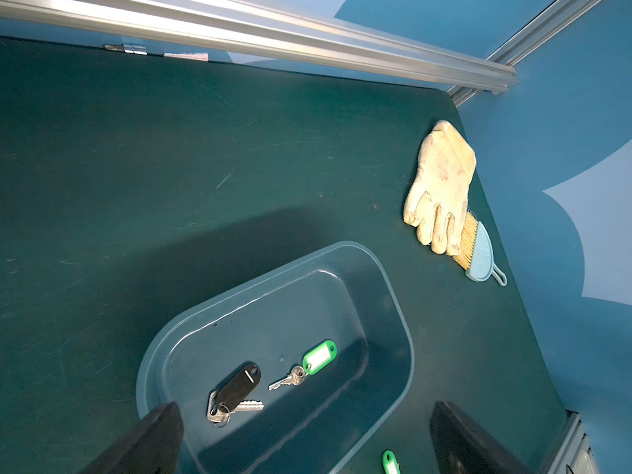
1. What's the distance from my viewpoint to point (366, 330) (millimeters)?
327 millimeters.
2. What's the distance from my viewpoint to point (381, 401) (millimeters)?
280 millimeters.
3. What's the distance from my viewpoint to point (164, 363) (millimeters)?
216 millimeters.
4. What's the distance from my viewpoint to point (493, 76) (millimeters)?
501 millimeters.
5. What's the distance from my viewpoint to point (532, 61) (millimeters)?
532 millimeters.
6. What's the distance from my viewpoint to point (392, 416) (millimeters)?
330 millimeters.
